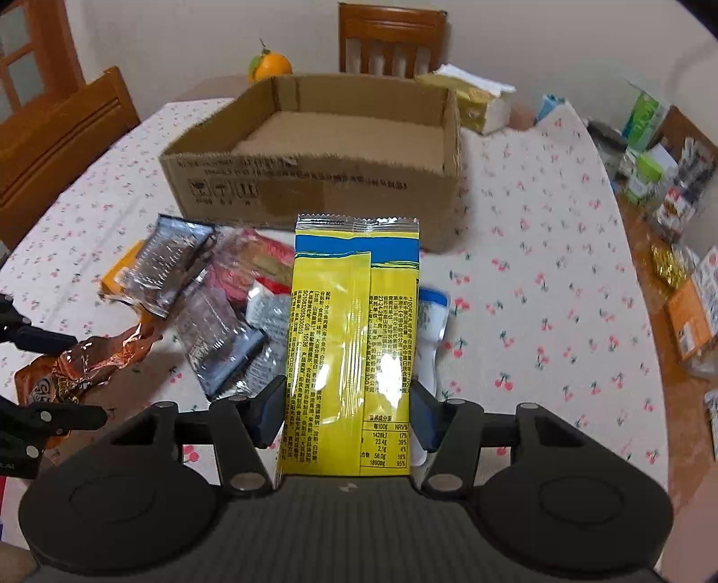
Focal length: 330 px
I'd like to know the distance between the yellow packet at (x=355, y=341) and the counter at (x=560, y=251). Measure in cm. 25.9
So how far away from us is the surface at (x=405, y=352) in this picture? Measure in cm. 13.7
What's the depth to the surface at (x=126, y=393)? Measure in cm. 19.9
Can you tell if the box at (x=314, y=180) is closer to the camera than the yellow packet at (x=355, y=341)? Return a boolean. false
